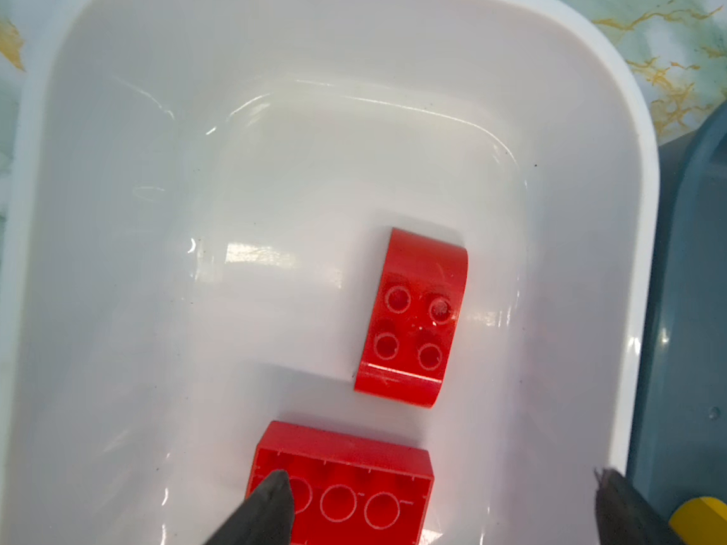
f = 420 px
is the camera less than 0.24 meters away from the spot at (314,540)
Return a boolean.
true
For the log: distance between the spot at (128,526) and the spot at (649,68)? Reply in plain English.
About 0.272 meters apart.
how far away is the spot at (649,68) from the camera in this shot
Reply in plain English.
Looks like 0.165 meters.
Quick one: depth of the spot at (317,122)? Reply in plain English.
It's about 0.171 meters away.
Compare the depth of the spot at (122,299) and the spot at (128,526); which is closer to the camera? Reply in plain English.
The spot at (122,299), it seems.
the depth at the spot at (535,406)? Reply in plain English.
Maybe 0.164 meters.
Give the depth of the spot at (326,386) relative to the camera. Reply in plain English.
Looks like 0.181 meters.
